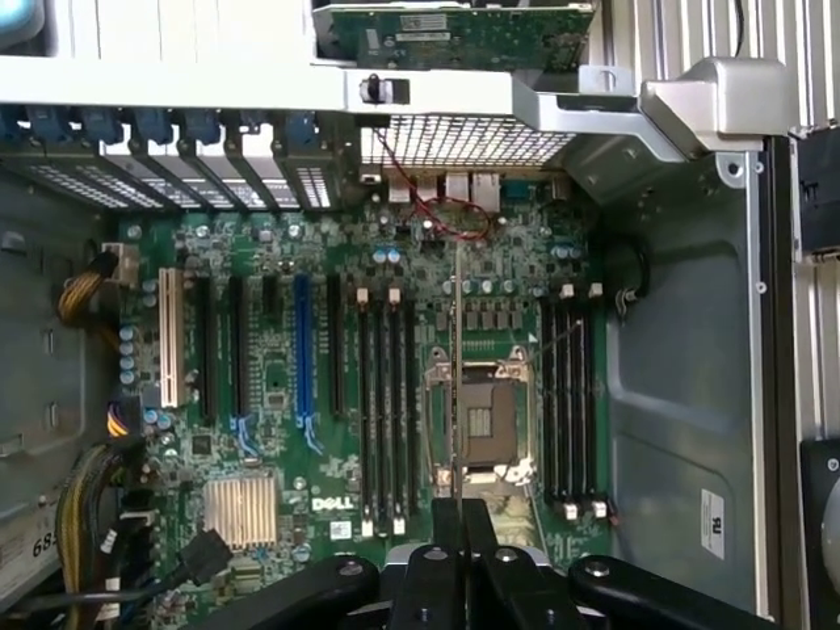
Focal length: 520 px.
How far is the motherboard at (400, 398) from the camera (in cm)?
34.5
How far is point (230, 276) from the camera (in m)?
0.335
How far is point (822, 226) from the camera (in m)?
0.372
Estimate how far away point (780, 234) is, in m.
0.213
